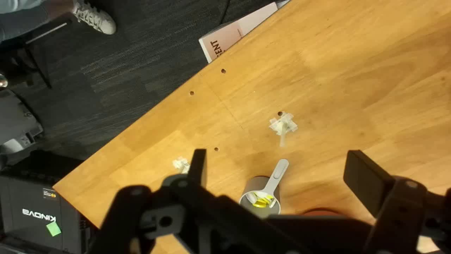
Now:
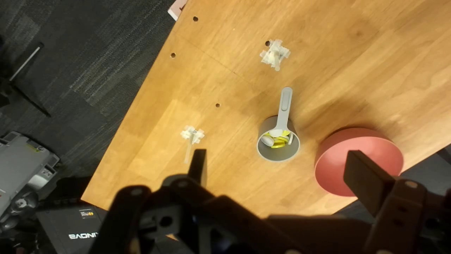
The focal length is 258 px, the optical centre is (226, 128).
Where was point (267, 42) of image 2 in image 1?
[280, 112]
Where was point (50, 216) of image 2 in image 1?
[11, 184]
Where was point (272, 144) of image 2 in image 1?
[255, 202]
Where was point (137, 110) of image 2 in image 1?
[140, 128]
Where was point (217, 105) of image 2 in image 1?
[215, 148]
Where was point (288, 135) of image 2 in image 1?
[271, 199]
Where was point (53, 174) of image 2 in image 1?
[30, 144]
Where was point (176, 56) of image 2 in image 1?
[194, 95]
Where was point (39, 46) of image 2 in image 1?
[67, 22]
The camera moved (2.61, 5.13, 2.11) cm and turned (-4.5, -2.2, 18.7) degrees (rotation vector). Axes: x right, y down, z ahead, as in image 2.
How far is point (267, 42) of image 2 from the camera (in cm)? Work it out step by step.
In image 1: (280, 112)
Lens distortion: small
Corrected for the turn = (280, 112) rotated by (4.5, 2.2, -18.7) degrees = (279, 73)
Parallax in y = 73 − 42 = 31 px
Pixels from centre = 73 − 128 = -55 px
Depth = (focal length × move down − pixels from centre × move ahead) ÷ parallax = (258 × 5.13 − (-55) × 2.11) ÷ 31 = (1323.54 − (-116.05)) ÷ 31 = 1439.59 ÷ 31 = 46.4 cm
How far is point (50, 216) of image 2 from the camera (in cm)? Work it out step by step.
In image 1: (11, 184)
Lens distortion: small
Corrected for the turn = (11, 184) rotated by (4.5, 2.2, -18.7) degrees = (56, 223)
Parallax in y = 223 − 216 = 7 px, too small to triangulate
Estimated depth ≈ 161.2 cm
